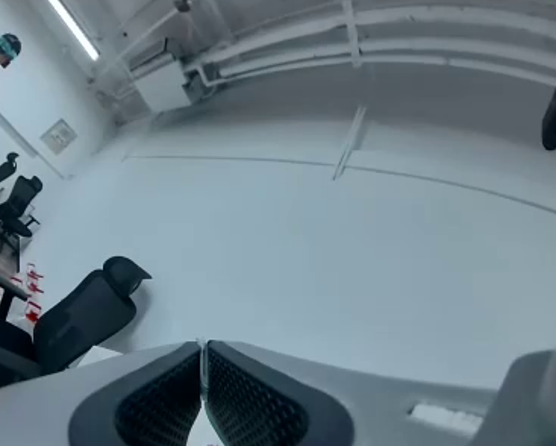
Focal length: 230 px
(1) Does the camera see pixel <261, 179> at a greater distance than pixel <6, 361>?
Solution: Yep
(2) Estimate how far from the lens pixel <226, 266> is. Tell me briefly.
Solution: Roughly 1.07 m.
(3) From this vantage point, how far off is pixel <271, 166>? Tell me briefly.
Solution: Roughly 1.46 m from the viewpoint.
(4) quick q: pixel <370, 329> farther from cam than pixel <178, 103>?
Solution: Nope
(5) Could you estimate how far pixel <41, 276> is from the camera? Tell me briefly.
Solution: Pixel <41, 276> sits about 1.26 m away.
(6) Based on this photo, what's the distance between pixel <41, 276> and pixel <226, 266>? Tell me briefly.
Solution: About 1.74 m, straight-line.
